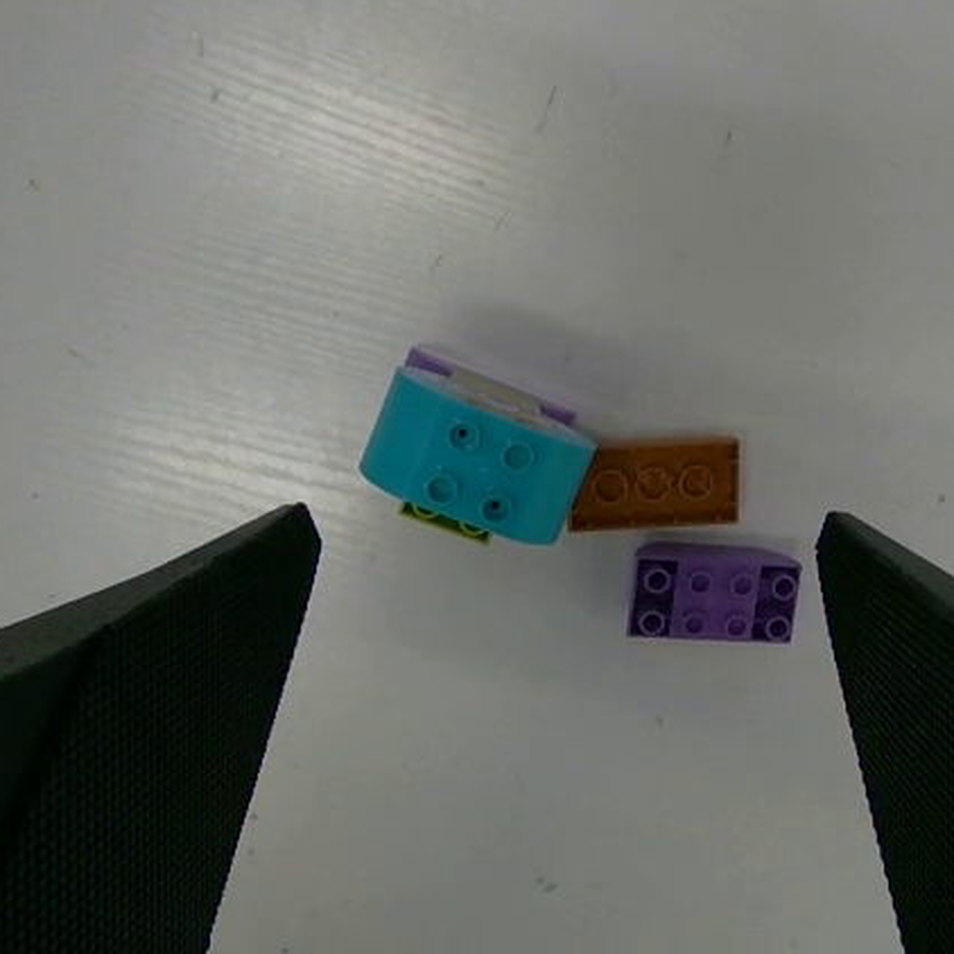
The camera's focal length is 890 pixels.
- Would the gripper still be short of the purple brick at (695, 591) after advancing 14 cm in the direction it points?
(1) Yes
(2) No
- 2
- State the distance between the gripper fingertips and the orange plate at (670, 480).
(1) 10.6 cm
(2) 17.6 cm
- 2
- how far left or right do the fingers have to go to be in line with the purple brick at (695, 591)
(1) 4.0 cm right
(2) 4.0 cm left
- 1
